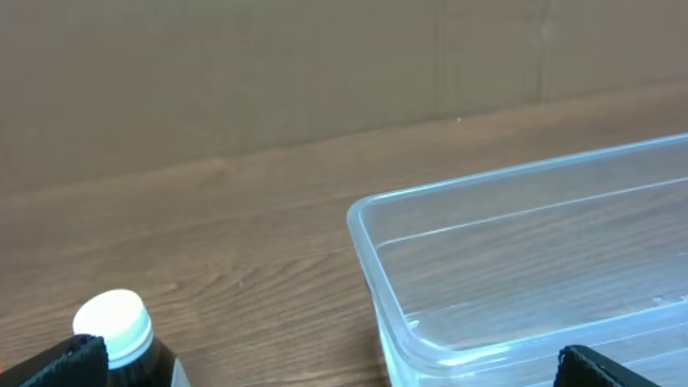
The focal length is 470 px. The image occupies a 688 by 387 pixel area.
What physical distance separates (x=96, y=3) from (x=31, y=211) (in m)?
0.25

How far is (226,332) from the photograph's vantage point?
33.8 centimetres

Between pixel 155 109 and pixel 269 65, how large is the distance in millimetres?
151

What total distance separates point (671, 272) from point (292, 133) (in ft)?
1.42

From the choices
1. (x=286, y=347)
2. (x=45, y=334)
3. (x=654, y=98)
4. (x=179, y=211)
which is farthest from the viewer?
(x=654, y=98)

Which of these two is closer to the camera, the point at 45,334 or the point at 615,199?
the point at 615,199

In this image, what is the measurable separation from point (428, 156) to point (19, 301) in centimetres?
43.0

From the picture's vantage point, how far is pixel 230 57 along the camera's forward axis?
0.56 metres

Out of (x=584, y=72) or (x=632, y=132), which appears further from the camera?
(x=584, y=72)

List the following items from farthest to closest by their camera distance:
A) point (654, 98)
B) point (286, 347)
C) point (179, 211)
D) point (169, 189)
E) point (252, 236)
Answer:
1. point (654, 98)
2. point (169, 189)
3. point (179, 211)
4. point (252, 236)
5. point (286, 347)

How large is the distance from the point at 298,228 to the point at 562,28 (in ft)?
1.46

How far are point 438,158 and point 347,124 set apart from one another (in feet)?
0.47

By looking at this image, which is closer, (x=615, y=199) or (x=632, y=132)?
(x=615, y=199)

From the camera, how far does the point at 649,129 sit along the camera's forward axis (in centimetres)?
54.9

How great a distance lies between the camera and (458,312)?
332 millimetres

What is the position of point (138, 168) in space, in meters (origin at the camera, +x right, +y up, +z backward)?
(-0.268, 0.033, -0.603)

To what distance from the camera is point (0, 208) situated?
554mm

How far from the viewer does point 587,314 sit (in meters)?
0.32

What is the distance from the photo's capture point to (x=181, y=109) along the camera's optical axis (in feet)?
1.90

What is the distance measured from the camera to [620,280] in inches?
13.59

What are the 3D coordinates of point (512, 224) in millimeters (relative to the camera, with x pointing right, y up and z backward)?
(111, -21, -314)

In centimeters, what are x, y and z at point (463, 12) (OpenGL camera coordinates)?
(14.7, 22.5, -58.6)

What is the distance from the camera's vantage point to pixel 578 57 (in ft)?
2.10
